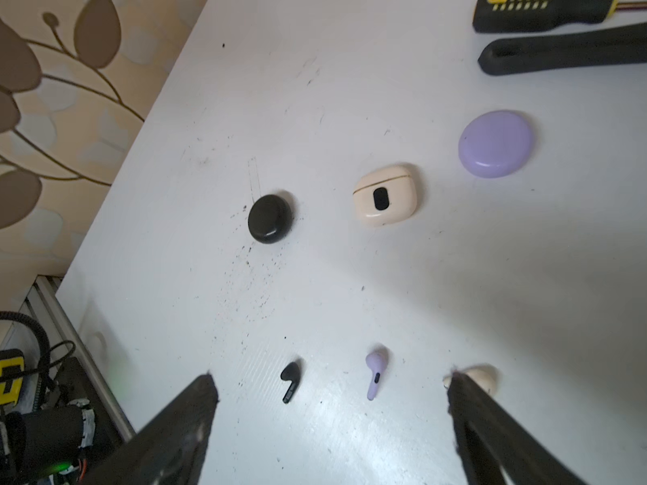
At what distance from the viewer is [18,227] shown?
0.463 m

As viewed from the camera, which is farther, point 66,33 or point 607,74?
point 66,33

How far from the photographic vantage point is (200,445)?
8.7 centimetres

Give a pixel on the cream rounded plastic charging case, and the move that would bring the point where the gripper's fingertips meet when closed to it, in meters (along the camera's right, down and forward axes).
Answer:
[385, 195], offset (0.050, -0.085, 0.127)

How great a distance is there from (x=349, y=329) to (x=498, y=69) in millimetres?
238

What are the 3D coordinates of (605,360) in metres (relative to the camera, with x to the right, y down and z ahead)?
(0.169, 0.066, 0.159)

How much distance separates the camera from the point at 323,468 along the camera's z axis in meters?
0.219

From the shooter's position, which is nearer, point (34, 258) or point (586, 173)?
point (586, 173)

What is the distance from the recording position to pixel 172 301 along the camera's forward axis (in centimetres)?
34.2

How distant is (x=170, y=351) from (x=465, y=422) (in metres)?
0.332

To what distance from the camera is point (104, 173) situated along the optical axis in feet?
1.716

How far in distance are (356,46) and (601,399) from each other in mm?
354

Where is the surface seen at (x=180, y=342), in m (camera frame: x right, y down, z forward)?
(-0.162, 0.107, 0.319)

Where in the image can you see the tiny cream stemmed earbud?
(478, 374)

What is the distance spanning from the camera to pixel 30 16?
38.9cm

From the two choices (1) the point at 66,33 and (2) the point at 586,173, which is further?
(1) the point at 66,33

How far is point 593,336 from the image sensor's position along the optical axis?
0.164m

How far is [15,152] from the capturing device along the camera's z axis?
428 millimetres

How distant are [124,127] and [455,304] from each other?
2.035 ft
